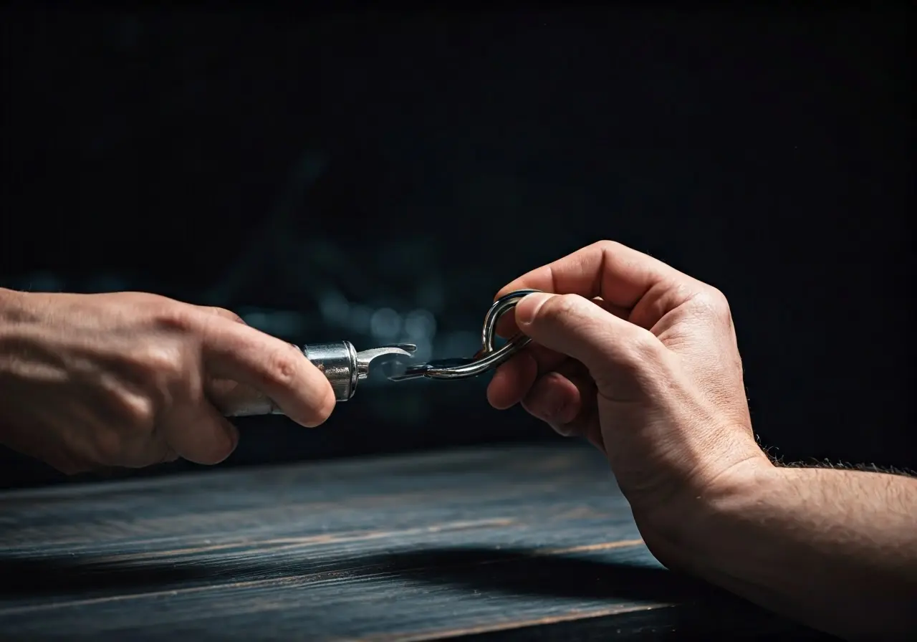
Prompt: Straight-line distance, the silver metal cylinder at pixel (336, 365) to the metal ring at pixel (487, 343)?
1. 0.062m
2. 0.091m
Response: 2

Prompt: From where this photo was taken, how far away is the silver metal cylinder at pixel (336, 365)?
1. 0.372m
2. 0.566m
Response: 2

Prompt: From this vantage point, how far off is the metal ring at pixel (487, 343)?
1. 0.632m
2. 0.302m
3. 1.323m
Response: 1

